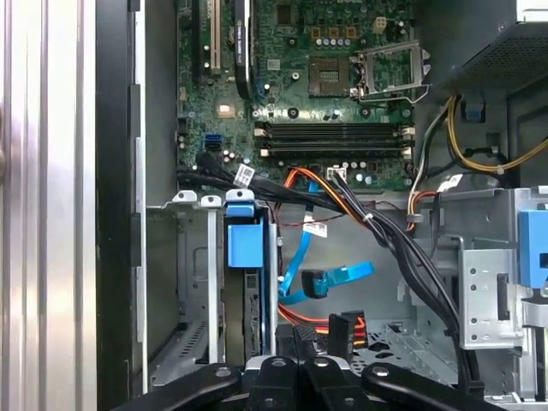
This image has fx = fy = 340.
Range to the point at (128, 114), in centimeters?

It's about 19.7 centimeters away.

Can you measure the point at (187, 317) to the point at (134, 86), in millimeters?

I get 251 millimeters.

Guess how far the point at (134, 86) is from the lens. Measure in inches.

Roughly 7.9 inches from the viewpoint.

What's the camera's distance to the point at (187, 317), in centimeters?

36.5 centimeters or so.

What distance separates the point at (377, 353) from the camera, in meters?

Roughly 0.304 meters from the viewpoint.

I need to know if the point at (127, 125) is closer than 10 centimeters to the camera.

No.

